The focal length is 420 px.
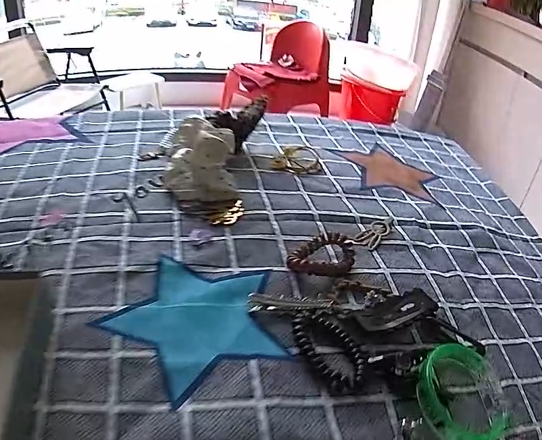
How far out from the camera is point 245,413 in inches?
8.60

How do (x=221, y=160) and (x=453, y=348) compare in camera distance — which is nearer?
(x=453, y=348)

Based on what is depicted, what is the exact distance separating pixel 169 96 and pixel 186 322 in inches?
75.85

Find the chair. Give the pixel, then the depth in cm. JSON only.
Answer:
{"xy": [299, 45], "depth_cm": 178.8}

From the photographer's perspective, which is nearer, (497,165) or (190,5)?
(497,165)

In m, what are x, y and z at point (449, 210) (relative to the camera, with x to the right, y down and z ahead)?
(0.209, -0.021, 0.461)

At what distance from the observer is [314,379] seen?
248 mm

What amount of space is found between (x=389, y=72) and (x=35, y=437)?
2053mm

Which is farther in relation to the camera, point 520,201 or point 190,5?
point 190,5

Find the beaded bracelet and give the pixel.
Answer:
(322, 259)

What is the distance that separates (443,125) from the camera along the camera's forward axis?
2126 millimetres

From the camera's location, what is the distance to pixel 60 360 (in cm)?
22.5

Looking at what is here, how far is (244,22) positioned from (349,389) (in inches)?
84.70

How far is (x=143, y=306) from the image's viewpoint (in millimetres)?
275

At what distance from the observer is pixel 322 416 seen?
22.7cm

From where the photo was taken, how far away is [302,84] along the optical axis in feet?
5.60

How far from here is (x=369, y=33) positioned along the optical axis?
209.7 cm

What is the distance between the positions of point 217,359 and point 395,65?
1988 mm

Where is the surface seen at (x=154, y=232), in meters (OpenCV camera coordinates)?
(-0.098, 0.009, 0.345)
